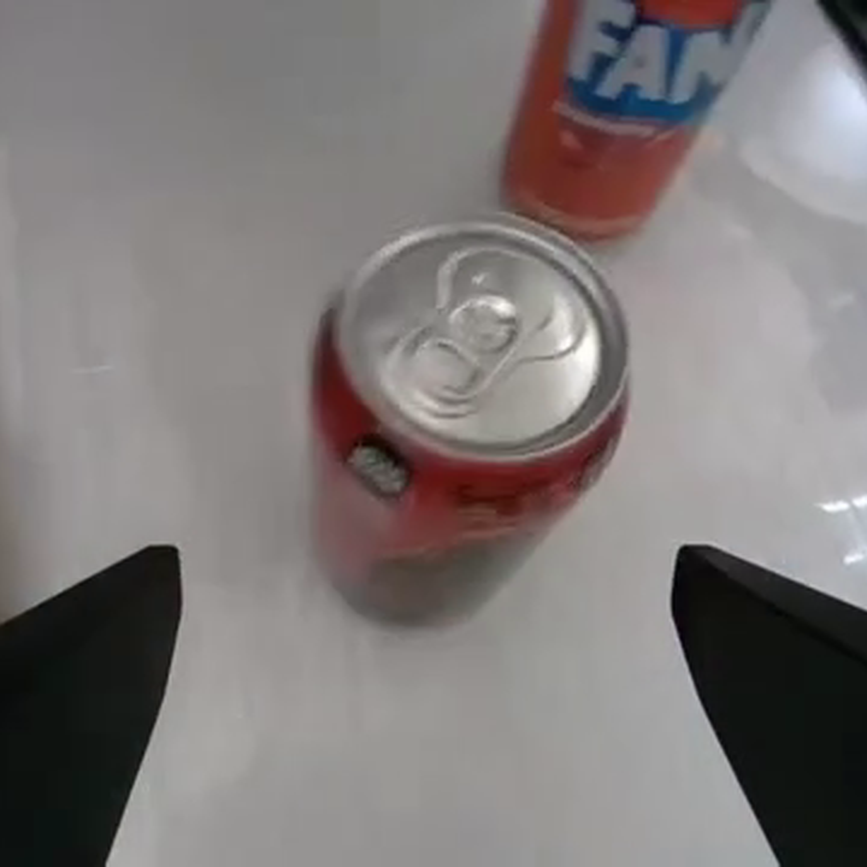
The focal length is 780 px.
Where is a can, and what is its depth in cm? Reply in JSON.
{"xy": [468, 405], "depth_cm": 13.7}
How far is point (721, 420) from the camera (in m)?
0.275
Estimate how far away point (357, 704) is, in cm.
23.0
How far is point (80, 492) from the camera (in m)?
0.253
